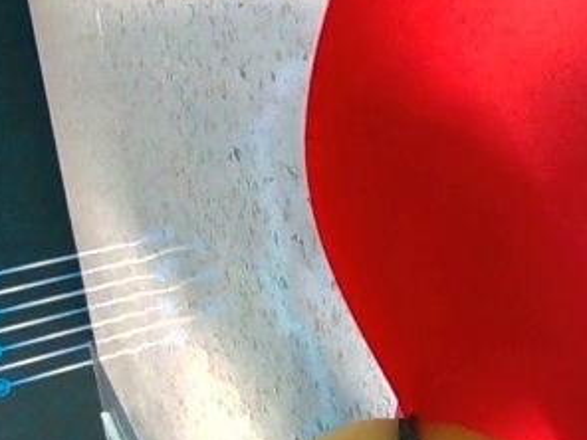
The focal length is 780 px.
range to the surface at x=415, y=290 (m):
0.117
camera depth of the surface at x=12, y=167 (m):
0.736
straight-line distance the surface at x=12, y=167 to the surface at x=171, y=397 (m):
0.400
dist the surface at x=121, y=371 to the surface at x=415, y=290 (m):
0.522
